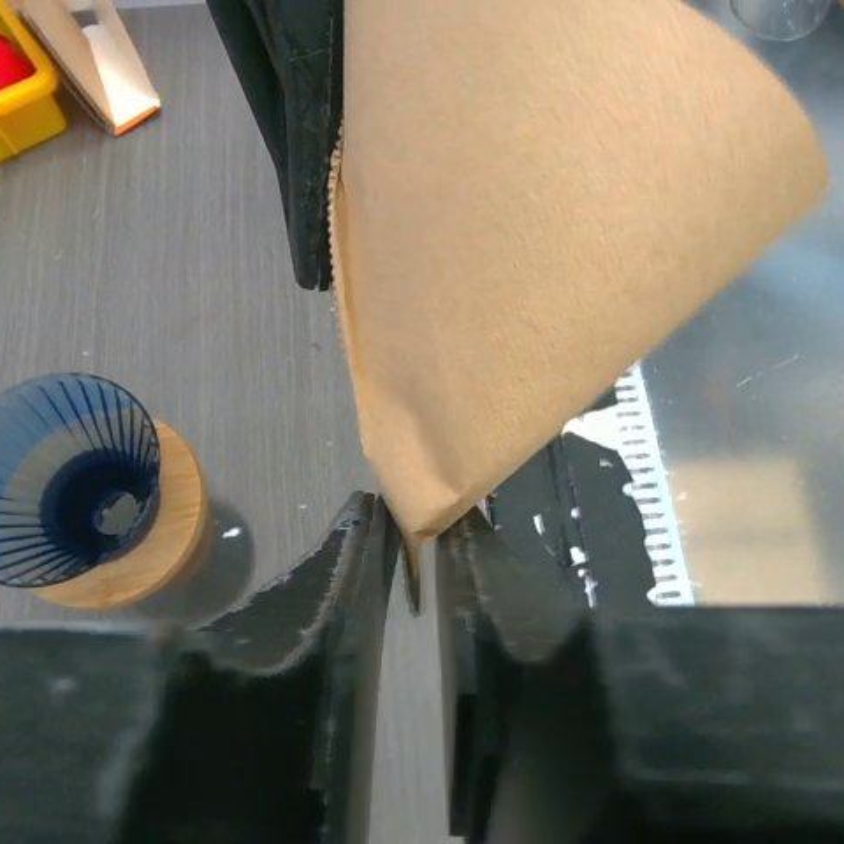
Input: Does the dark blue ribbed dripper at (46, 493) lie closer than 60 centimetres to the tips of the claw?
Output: yes
